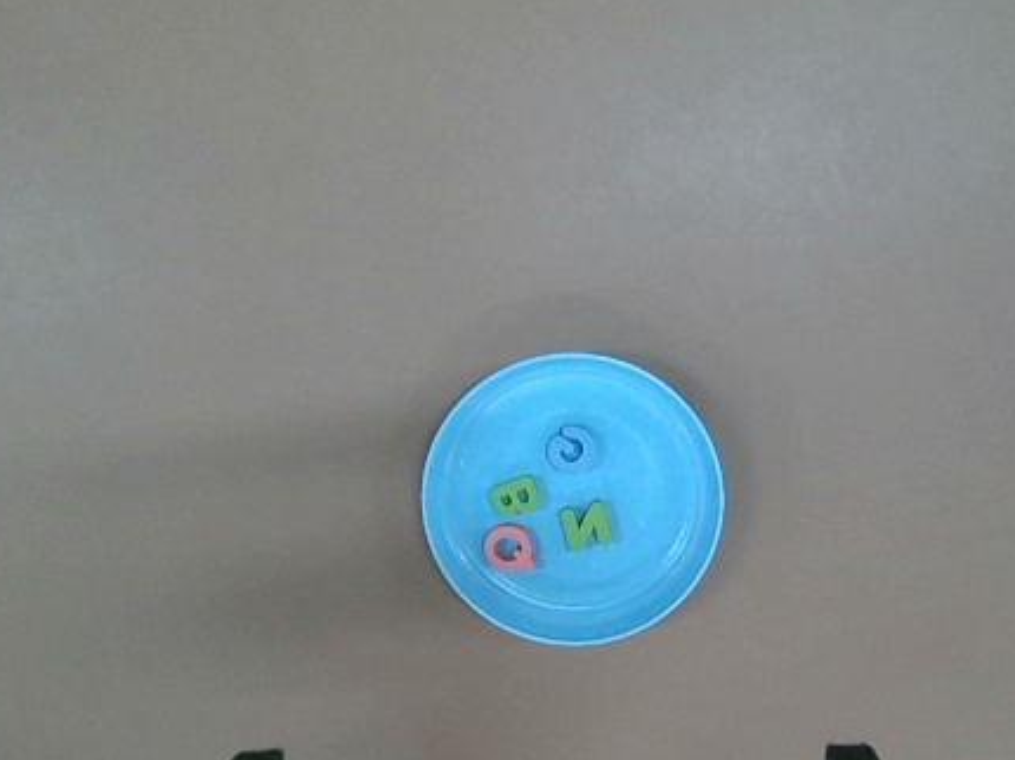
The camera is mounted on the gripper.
[request] Can you confirm whether the blue plate @ x=572, y=475 is narrower than 0.1 m?
(1) Yes
(2) No
[reply] 2
[request] the spot where the blue plate @ x=572, y=475 is: what camera-relative move (left/right, up/down, forward/back) gets the small green hooked lowercase letter @ x=593, y=527 there?
(1) left: 0.01 m; up: 0.03 m; back: 0.00 m
(2) left: 0.01 m; down: 0.03 m; back: 0.00 m
[reply] 1
